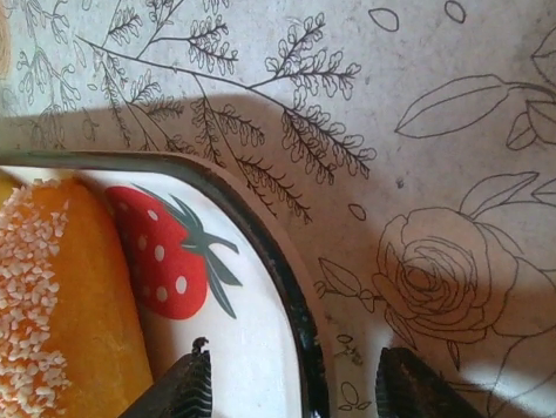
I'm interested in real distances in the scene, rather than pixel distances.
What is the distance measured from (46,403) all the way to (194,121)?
0.082 m

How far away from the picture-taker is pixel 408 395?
0.075 metres

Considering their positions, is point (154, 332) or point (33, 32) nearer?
point (154, 332)

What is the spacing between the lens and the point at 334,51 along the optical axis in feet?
0.297

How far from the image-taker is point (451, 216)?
3.16 inches

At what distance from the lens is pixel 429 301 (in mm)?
86

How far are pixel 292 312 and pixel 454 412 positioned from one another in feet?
0.107

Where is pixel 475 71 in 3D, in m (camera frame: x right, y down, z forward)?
(0.032, -0.022, 0.073)

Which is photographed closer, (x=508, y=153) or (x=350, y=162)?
(x=508, y=153)

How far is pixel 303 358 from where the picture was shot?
0.288ft

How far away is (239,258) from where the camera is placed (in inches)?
4.49

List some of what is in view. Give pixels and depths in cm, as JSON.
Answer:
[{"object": "sugar-crusted roll", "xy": [33, 334], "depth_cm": 11.6}, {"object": "strawberry-print tray", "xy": [250, 345], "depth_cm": 11.8}]

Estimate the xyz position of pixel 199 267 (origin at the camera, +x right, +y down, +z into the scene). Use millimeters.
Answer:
(-21, 16, 126)

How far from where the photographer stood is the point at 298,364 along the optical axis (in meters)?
0.089

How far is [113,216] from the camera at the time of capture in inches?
5.69

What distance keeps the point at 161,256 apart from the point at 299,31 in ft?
0.255

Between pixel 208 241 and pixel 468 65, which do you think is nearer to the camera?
pixel 468 65
